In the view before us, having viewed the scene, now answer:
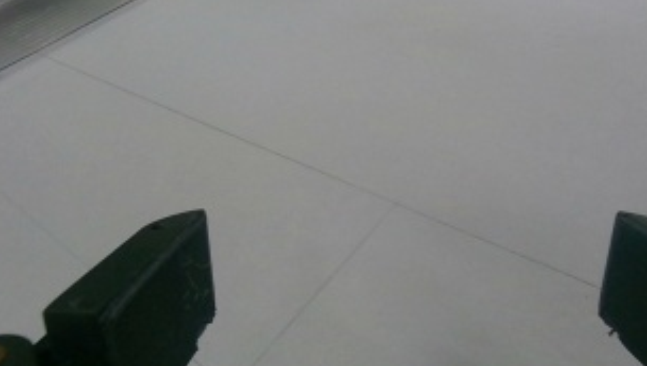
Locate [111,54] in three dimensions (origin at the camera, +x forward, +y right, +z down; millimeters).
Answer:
(351, -151, -92)

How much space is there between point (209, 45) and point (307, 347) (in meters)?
0.24

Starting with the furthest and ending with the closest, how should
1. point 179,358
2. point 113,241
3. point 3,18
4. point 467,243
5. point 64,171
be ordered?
1. point 3,18
2. point 64,171
3. point 113,241
4. point 467,243
5. point 179,358

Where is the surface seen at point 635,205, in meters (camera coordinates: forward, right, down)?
(0.164, 0.118, 0.008)

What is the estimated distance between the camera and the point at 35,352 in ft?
0.21

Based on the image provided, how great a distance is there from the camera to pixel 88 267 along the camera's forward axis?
0.20m

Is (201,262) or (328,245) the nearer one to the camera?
(201,262)

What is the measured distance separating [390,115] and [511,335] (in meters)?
0.13

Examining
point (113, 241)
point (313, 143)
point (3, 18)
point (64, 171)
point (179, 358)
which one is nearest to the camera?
point (179, 358)

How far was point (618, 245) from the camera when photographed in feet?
0.28

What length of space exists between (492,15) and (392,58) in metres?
0.07

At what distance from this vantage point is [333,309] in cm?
16.0

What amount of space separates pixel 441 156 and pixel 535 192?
4.4cm

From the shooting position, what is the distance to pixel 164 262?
0.252 ft

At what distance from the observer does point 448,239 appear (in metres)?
0.17

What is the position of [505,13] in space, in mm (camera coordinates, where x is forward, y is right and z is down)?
(285, 114, -105)

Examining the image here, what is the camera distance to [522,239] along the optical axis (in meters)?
0.16

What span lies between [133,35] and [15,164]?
144 millimetres

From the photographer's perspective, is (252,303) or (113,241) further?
(113,241)

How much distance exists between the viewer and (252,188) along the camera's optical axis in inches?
8.47

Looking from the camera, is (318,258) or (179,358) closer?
(179,358)

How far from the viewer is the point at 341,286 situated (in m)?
0.17
